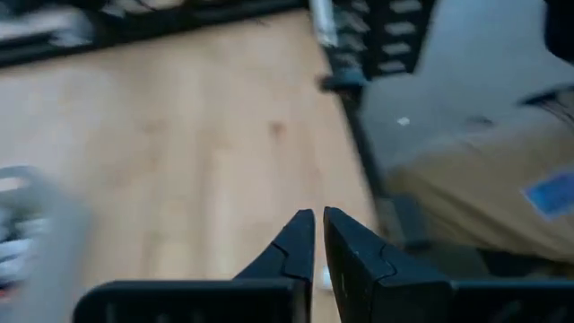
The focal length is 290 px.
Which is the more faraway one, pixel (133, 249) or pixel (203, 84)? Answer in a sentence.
Checking pixel (133, 249) against pixel (203, 84), the farther from the camera turns out to be pixel (203, 84).
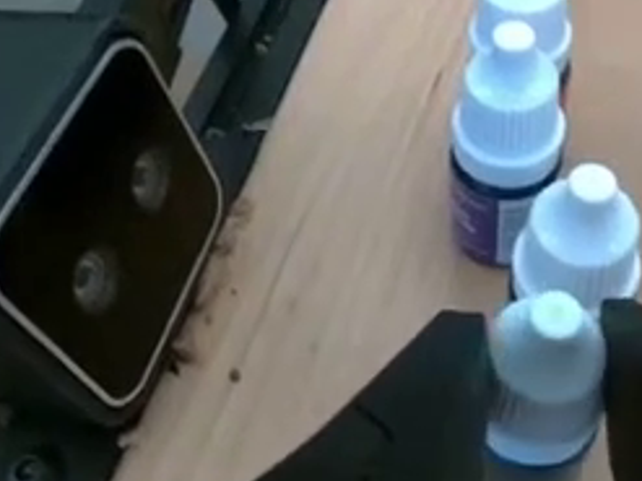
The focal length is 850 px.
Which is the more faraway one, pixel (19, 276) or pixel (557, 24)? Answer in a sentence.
Checking pixel (19, 276) against pixel (557, 24), the farther from the camera turns out to be pixel (557, 24).
